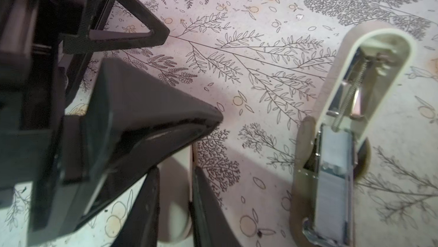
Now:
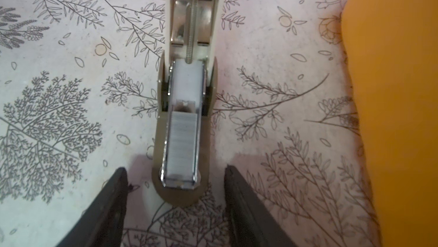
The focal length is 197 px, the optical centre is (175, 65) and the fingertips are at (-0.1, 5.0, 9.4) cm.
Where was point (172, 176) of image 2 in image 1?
[318, 234]
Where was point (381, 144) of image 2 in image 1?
out of view
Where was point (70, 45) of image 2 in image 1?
[213, 92]
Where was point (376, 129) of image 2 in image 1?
out of view
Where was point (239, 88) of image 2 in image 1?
[378, 167]
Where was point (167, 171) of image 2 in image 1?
[314, 228]
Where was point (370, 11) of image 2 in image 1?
out of view
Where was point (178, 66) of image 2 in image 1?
[324, 132]
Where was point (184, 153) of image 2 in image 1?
[334, 215]
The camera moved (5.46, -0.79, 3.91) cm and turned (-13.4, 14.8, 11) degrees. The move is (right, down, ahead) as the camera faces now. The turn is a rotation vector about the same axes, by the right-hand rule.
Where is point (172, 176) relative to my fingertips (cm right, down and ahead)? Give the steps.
Match in image 1: (318, 234)
Lens distortion: small
Corrected for the turn = (318, 234) rotated by (13.4, -14.8, -11) degrees = (257, 133)
Disparity in x = 257 − 172 = 85 px
Pixels from centre = 257 − 175 = 82 px
Depth = (focal length × move right − pixels from centre × move ahead) ÷ disparity = (197 × 5.46 − 82 × 3.91) ÷ 85 = (1075.62 − 320.62) ÷ 85 = 755 ÷ 85 = 8.9 cm
Right of the camera ≈ -0.2 cm
Down from the camera ≈ 4.7 cm
Offset = (right, down, depth) − fingertips = (-0.2, 4.7, 8.9) − (-0.1, 5.0, 9.4) = (-0.1, -0.3, -0.5) cm
Would closing now pinch that exact spot? yes
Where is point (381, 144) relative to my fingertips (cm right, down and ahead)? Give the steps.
Match in image 1: out of view, so can't triangulate
Estimated depth ≈ 8.6 cm
Right of the camera ≈ 9.0 cm
Down from the camera ≈ 3.2 cm
Offset = (right, down, depth) − fingertips = (9.0, 3.2, 8.6) − (-0.1, 5.0, 9.4) = (9.1, -1.8, -0.8) cm
Would closing now pinch that exact spot? no
